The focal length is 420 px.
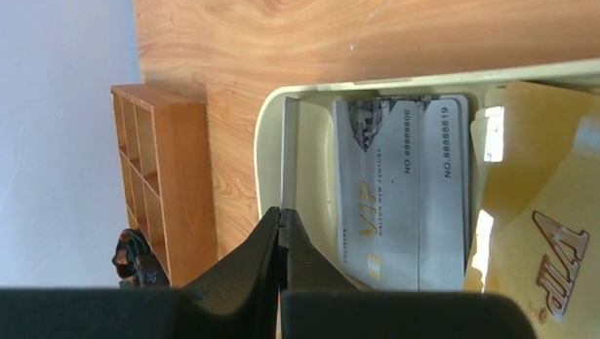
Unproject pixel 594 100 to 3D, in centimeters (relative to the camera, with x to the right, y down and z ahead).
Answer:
(7.3, -1.7, 10.3)

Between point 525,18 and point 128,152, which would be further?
point 128,152

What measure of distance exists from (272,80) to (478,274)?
17.9 cm

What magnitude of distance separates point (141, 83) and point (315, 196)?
45.8 cm

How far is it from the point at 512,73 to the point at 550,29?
0.062 ft

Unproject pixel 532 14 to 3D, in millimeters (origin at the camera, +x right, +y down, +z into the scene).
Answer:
(69, -47, 124)

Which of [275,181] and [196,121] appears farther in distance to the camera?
[196,121]

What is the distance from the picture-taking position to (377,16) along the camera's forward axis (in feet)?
0.591

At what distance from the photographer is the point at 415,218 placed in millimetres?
164

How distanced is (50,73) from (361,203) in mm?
584

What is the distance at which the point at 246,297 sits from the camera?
0.072 m

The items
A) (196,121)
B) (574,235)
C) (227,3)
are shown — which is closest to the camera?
(574,235)

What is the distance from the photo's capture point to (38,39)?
584 mm

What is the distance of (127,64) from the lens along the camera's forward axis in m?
0.647

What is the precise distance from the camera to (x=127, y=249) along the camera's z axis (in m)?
0.514

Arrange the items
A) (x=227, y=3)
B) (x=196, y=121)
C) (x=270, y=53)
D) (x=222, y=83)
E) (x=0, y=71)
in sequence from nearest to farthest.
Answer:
(x=270, y=53)
(x=227, y=3)
(x=222, y=83)
(x=196, y=121)
(x=0, y=71)

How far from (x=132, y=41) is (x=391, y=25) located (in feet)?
1.881

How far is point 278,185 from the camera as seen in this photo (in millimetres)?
210

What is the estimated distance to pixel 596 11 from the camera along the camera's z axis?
4.31 inches

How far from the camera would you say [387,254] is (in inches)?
7.15

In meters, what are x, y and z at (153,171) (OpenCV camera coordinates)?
(-0.161, 0.003, 0.462)

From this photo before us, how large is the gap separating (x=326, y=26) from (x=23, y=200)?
59.7 centimetres

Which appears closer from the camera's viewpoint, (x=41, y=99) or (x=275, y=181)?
(x=275, y=181)
